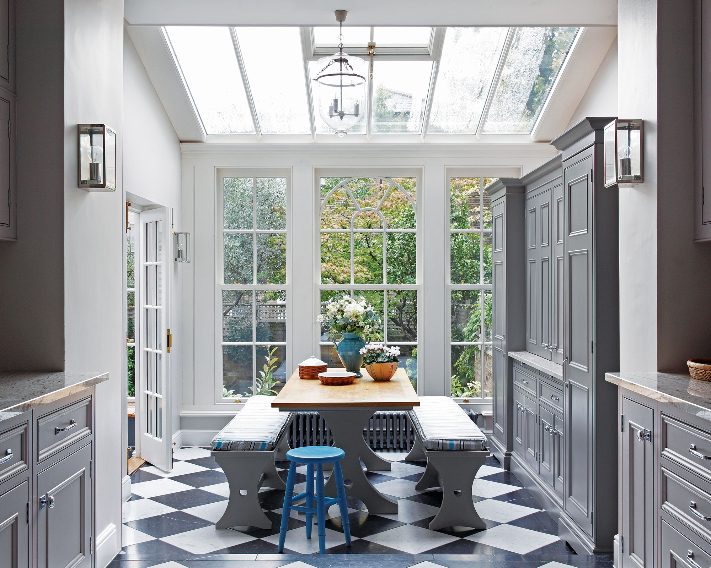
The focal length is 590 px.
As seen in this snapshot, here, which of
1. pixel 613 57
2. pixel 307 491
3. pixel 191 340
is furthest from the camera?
pixel 191 340

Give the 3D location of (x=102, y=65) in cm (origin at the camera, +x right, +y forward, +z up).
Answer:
(-129, 299, 112)

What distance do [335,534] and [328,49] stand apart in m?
3.50

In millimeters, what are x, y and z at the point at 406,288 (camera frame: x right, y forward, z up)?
(485, 5523, -42)

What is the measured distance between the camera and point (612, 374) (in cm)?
262

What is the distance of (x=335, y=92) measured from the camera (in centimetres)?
346

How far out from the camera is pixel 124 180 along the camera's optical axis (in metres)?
4.04

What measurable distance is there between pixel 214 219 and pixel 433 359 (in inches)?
94.5

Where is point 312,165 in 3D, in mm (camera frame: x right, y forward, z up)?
(-399, 5410, 1099)

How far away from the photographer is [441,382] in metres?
5.41

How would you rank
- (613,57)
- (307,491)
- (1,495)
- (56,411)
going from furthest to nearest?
(613,57)
(307,491)
(56,411)
(1,495)

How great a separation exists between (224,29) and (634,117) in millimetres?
2958

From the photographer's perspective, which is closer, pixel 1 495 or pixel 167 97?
pixel 1 495

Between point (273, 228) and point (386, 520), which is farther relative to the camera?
point (273, 228)

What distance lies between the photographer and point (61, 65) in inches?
101

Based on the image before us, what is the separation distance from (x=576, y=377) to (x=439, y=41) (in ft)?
8.86

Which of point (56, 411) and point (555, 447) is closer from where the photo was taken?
point (56, 411)

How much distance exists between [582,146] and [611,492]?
1.84 meters

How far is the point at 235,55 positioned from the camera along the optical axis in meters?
4.53

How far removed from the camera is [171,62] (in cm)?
447

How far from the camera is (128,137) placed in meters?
4.12

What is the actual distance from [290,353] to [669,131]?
3.69m

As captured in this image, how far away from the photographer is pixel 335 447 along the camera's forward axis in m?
3.48
